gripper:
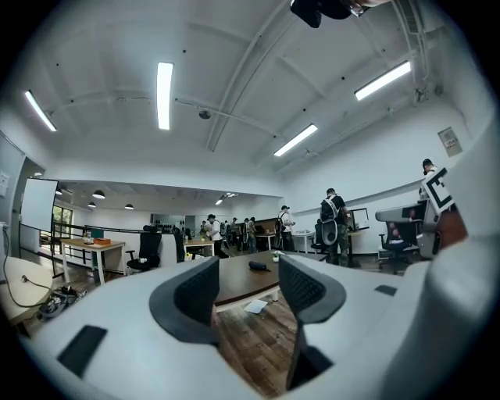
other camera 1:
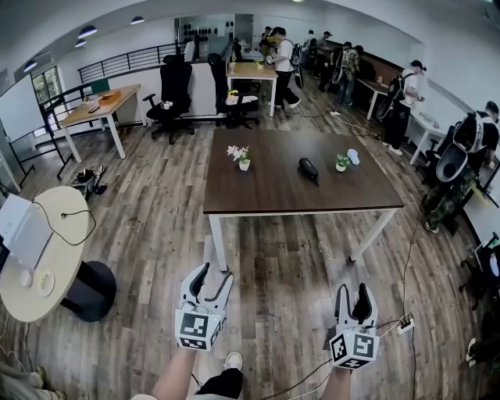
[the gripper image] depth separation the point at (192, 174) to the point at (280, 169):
1.3 metres.
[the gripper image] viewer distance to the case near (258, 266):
0.8 metres.
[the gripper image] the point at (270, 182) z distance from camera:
4.2 metres.
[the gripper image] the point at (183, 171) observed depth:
2.8 metres.
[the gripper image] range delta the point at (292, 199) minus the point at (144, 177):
1.9 metres.
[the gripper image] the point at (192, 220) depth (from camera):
5.3 metres.
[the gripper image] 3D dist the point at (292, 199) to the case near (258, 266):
3.7 metres.
